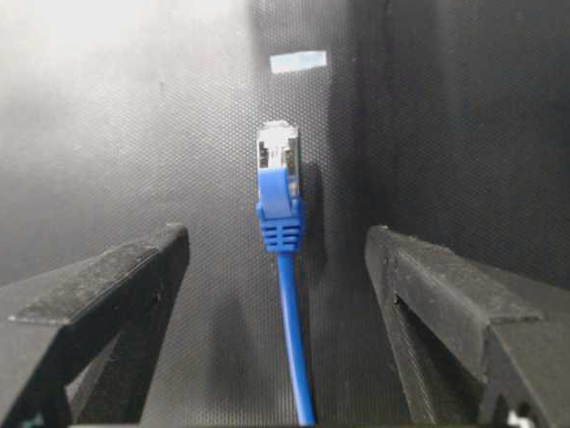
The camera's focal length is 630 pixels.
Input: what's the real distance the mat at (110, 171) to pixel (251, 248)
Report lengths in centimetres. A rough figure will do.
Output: roughly 5 cm
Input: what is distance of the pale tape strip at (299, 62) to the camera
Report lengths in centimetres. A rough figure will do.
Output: Its depth is about 20 cm.
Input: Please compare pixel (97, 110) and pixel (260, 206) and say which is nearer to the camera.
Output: Pixel (260, 206) is nearer the lens.
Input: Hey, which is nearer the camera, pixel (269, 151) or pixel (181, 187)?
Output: That's pixel (269, 151).
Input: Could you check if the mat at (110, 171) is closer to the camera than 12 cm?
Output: no
